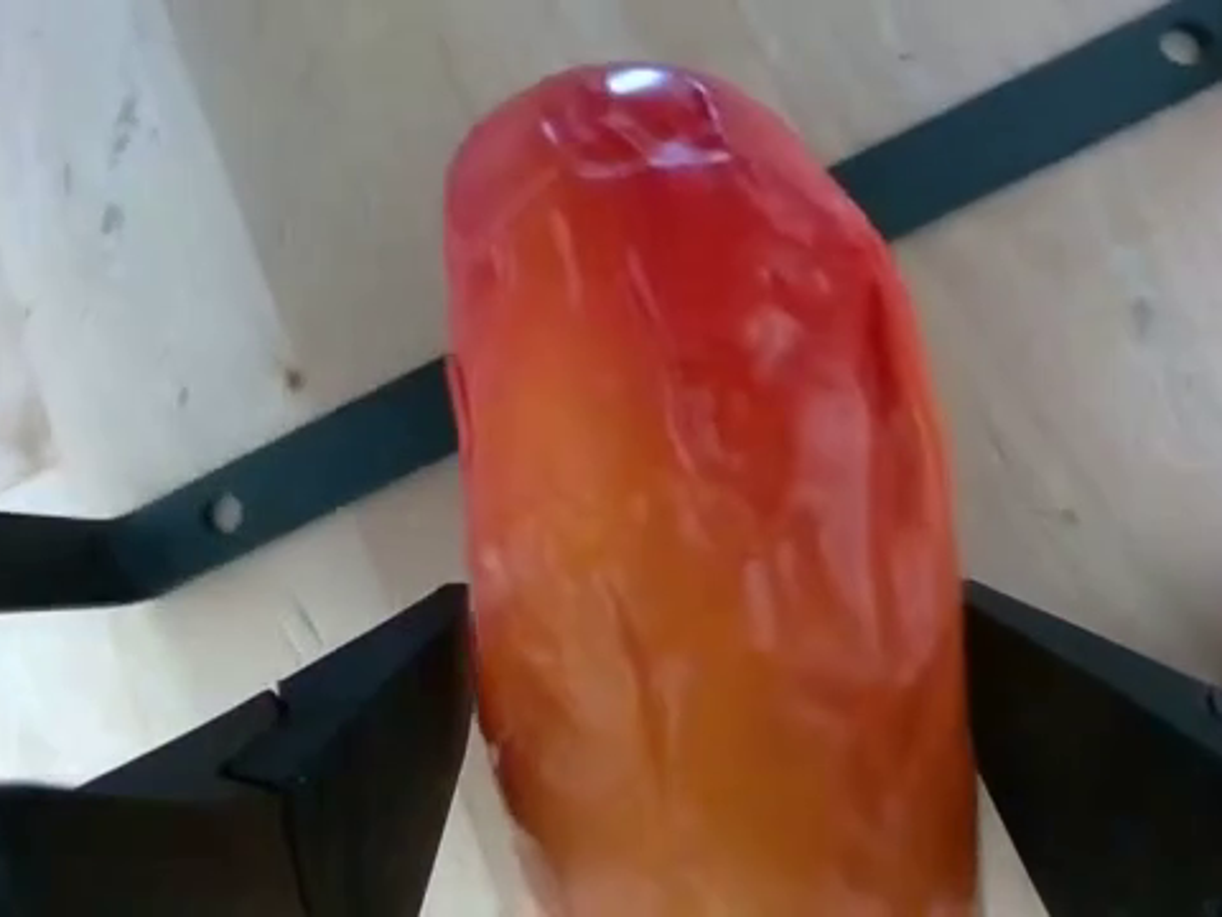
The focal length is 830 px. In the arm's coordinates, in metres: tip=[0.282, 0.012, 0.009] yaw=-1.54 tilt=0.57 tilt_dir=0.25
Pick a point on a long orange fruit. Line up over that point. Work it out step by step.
Long orange fruit: at (714, 574)
Going straight down, the gripper lands at: (704, 610)
Gap right in the image: about 0.003 m
Gap up in the image: about 0.002 m
Image right, in the arm's axes = (cos(yaw), sin(yaw)) = (cos(-1.54), sin(-1.54)) = (0.031, -1.000)
Image up, in the arm's axes = (-sin(yaw), cos(yaw)) = (1.000, 0.031)
Move = gap right * image right + gap up * image up = 0.003 * (0.031, -1.000) + 0.002 * (1.000, 0.031) = (0.002, -0.003) m
Target = tip + move = (0.282, 0.012) + (0.002, -0.003) = (0.284, 0.009) m
Length of the move = sqrt(0.002^2 + (-0.003)^2) = 0.004 m
Lined up before the move (within 0.02 m)? 0.004 < 0.02, so yes
